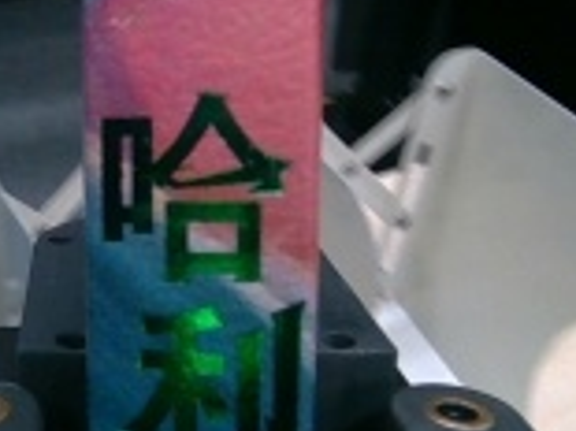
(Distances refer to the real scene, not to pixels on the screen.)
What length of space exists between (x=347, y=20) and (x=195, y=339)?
1778 mm

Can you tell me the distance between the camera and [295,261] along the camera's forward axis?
66 millimetres

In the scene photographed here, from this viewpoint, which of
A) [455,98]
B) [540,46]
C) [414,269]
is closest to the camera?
[455,98]

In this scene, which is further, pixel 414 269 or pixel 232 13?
pixel 414 269

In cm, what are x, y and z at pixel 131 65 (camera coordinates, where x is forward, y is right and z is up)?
(6.3, -1.2, 1.2)

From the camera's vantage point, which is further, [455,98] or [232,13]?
[455,98]

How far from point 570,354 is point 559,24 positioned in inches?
42.77

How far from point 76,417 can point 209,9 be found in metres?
0.040

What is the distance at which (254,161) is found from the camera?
0.214 ft

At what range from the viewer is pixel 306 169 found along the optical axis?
66mm

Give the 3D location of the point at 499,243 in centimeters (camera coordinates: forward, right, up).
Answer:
(44.1, 10.3, -1.5)

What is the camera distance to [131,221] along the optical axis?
64 millimetres

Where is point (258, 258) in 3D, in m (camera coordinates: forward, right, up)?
(0.066, -0.003, -0.003)

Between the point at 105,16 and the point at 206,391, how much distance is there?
0.103 feet

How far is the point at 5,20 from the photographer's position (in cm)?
208.6

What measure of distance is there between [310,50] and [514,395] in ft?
1.361

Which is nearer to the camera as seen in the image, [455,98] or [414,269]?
[455,98]

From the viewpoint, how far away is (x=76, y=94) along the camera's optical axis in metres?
1.839

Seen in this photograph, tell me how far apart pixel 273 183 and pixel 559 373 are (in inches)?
19.01

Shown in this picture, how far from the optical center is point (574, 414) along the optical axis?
1.602 ft

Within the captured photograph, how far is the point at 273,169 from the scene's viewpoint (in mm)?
65

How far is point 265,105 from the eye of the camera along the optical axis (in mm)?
65

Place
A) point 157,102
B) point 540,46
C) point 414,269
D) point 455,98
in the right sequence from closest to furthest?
point 157,102
point 455,98
point 414,269
point 540,46
